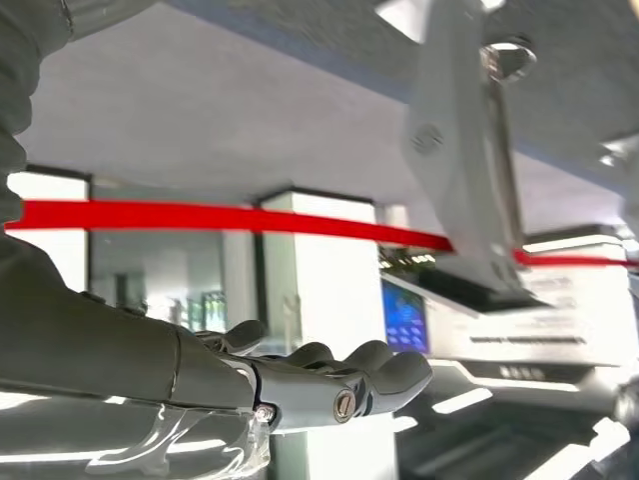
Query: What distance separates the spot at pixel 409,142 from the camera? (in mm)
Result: About 1391 mm from the camera.
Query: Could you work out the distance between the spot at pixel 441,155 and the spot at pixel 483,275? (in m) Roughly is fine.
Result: I get 0.38 m.
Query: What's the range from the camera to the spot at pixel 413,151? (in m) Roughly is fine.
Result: I'd estimate 1.38 m.
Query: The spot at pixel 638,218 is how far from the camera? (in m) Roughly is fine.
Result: Approximately 2.94 m.
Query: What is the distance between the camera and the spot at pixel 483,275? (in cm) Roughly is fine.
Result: Roughly 122 cm.
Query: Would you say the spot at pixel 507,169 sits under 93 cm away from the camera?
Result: No.
